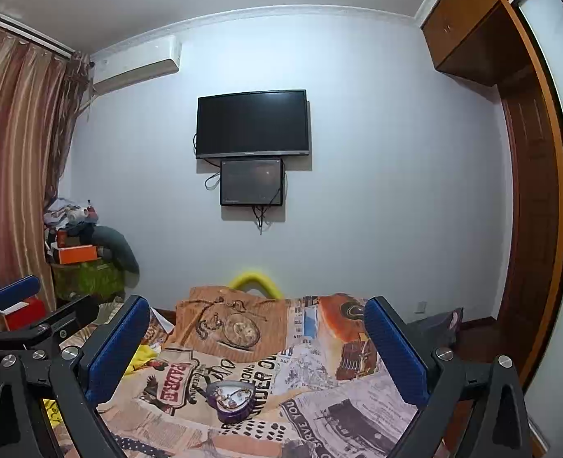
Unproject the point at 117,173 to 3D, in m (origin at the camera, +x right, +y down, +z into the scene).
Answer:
(-1.284, -0.443, 1.682)

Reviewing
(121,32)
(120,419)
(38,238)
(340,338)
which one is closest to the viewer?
(120,419)

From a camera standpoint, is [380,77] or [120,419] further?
[380,77]

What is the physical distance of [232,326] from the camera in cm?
79.5

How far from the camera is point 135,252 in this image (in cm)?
172.3

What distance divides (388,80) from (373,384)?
1.830 meters

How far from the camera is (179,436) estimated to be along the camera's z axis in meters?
0.308

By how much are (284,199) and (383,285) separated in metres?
0.898

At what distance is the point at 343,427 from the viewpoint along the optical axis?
0.341 meters

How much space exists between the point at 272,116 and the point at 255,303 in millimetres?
1138

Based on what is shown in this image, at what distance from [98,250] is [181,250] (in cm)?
61.2

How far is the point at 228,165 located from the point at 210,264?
0.684 meters

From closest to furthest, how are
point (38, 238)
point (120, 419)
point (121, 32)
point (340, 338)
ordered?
point (120, 419), point (340, 338), point (38, 238), point (121, 32)

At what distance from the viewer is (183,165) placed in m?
1.644

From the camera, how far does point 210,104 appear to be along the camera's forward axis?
151.8cm

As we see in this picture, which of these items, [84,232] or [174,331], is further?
[84,232]

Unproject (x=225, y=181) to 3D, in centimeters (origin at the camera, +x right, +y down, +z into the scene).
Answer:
(-35.3, -30.2, 155.8)

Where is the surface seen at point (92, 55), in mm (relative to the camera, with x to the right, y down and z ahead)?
(-1789, -1733, 1521)

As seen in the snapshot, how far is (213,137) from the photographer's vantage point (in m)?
1.538

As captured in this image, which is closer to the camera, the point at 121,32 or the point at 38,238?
the point at 38,238

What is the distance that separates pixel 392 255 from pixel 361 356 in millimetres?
1101

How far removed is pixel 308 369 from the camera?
556mm

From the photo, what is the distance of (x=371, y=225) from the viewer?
160.0 centimetres
